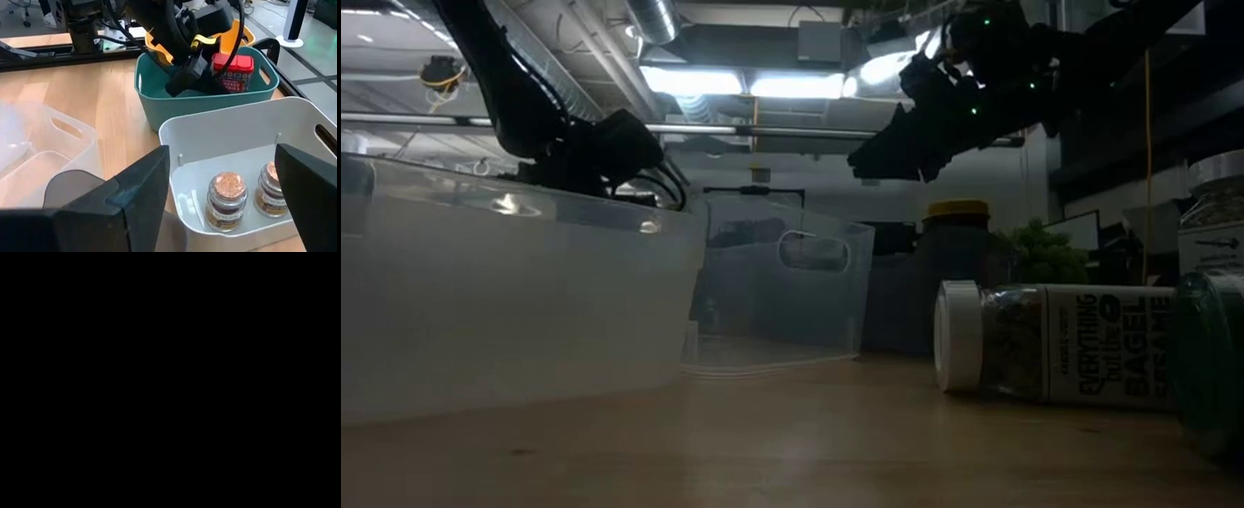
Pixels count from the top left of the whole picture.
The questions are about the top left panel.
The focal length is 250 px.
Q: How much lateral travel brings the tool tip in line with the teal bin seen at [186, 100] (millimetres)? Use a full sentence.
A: With respect to the gripper tips, the lateral displacement of the teal bin seen at [186, 100] is 27 millimetres left.
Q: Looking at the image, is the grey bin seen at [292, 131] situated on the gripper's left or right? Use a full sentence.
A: To bring the tool in line with the grey bin seen at [292, 131], nudge it right.
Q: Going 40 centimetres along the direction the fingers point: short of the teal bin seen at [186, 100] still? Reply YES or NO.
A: NO.
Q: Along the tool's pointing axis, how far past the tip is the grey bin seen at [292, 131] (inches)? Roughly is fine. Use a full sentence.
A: Measured along the approach axis, the fingertips are short of the grey bin seen at [292, 131] by 8 inches.
